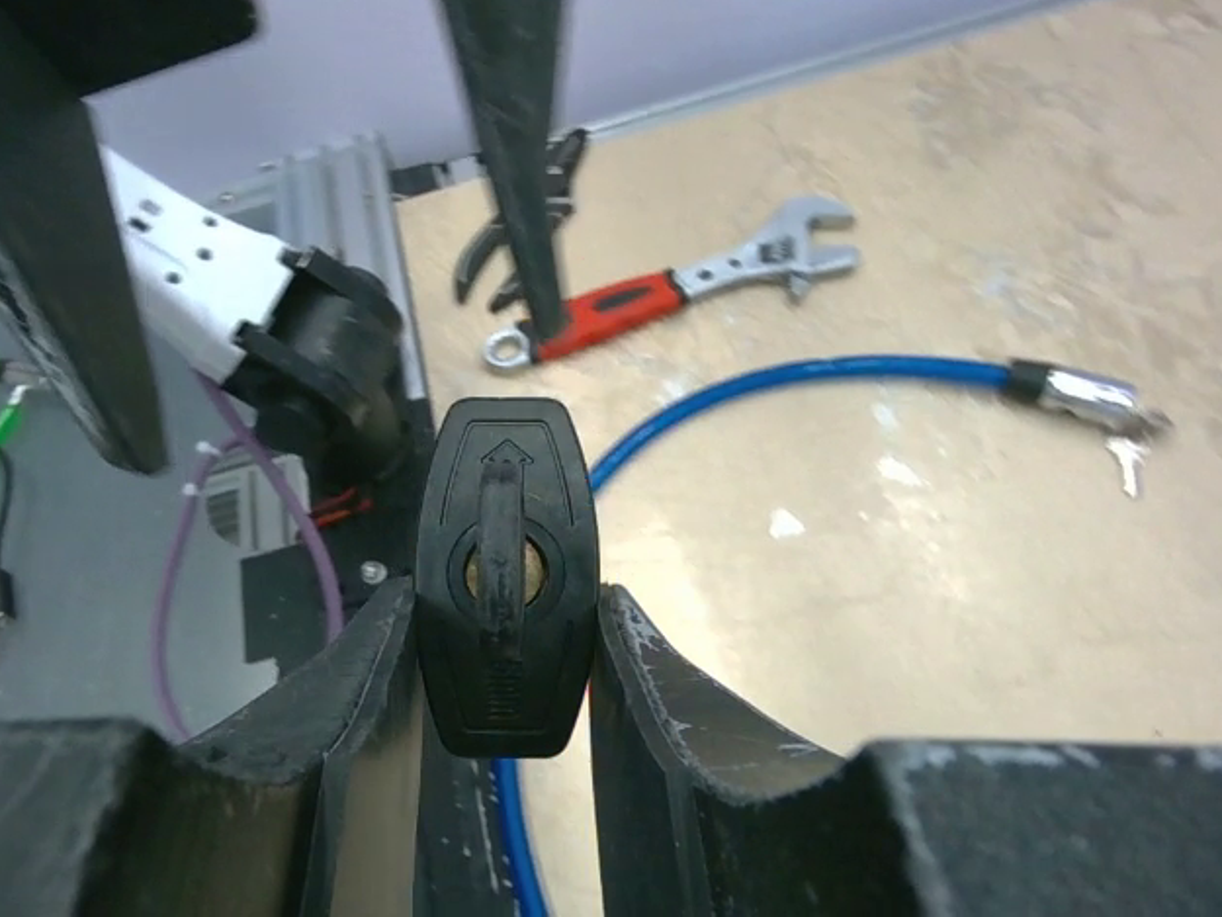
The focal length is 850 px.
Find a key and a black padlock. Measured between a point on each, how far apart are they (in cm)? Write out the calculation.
Key: pixel (1125, 448), depth: about 45.1 cm
Black padlock: pixel (509, 517), depth: about 12.6 cm
Offset in the image plane: about 32.6 cm
Depth offset = 45.1 - 12.6 = 32.5 cm
Distance = sqrt(offset in the image plane^2 + depth offset^2) = sqrt(32.6^2 + 32.5^2) = 46.0 cm
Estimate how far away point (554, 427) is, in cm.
13.9
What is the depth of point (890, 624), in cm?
42.9
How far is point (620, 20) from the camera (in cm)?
63.9
